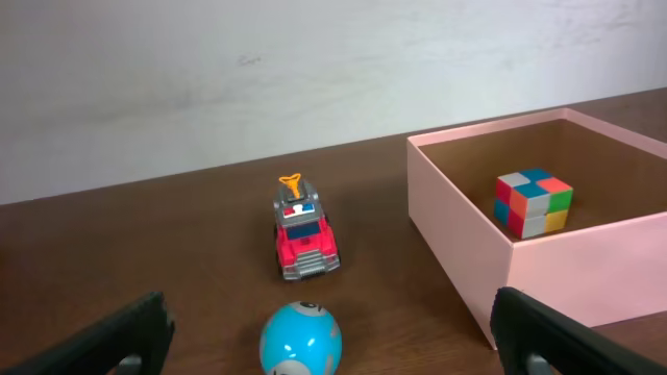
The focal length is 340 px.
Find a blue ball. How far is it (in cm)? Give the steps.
Position in the image: (302, 340)
Endpoints: (261, 338), (341, 338)
Apparent size = 341 - 261 = 80 px
Real size ≈ 5.7 cm
Depth = focal length · real size / apparent size = 340 · 5.7 / 80 = 24.2 cm
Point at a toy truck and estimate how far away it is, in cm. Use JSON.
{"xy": [309, 258], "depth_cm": 32.7}
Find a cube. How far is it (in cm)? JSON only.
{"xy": [534, 196], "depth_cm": 32.9}
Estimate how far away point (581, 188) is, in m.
0.373
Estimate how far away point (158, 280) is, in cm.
37.6
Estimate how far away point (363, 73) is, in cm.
58.3
